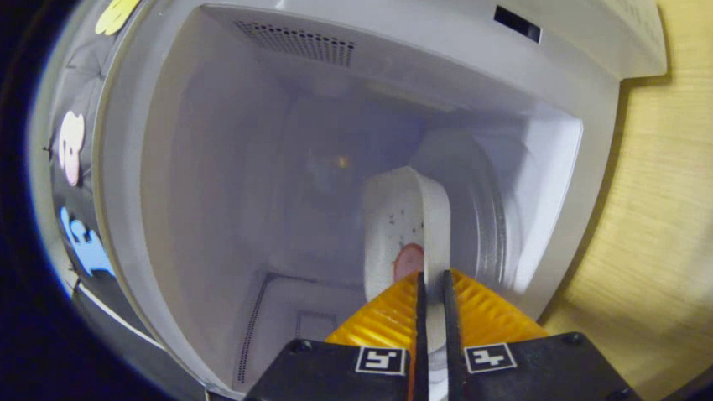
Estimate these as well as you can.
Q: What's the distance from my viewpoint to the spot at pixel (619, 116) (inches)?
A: Maybe 3.6in.
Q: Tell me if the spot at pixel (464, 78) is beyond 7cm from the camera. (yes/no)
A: Yes.
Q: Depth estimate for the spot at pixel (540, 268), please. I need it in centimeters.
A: I'd estimate 12.1cm.
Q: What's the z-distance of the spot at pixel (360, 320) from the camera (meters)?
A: 0.101m or so.
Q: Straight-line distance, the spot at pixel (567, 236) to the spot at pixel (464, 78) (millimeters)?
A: Close to 113mm.
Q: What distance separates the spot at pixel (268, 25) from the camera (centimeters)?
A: 8.6cm from the camera.
